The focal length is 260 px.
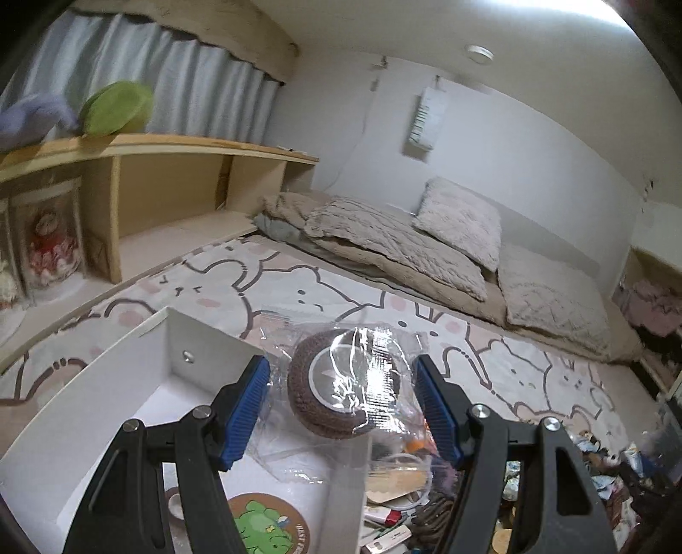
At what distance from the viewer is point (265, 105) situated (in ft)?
3.338

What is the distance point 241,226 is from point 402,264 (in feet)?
1.851

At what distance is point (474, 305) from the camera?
805mm

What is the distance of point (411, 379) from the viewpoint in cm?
10.3

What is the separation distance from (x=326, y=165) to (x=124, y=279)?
1.061 metres

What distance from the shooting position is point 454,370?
1.725ft

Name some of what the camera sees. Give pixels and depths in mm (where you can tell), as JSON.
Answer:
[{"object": "wooden shelf", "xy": [149, 187], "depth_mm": 594}, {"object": "round green-frog coaster", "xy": [268, 529]}, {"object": "tape roll", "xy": [174, 507]}, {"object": "white container", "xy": [106, 404]}]

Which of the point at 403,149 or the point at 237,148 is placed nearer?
the point at 237,148

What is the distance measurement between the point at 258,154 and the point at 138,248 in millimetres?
452

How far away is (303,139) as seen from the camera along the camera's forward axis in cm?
115.6

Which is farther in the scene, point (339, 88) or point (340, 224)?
point (339, 88)

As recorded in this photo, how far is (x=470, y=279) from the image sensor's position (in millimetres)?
835

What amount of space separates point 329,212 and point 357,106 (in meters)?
0.652

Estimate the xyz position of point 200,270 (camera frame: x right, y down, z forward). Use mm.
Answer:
(-330, -54, 567)

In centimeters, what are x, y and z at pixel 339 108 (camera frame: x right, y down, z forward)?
(0.7, -89.6, 105.0)

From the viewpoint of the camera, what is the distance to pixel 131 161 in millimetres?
486

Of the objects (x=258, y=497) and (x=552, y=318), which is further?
(x=552, y=318)

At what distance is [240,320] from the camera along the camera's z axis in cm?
48.5
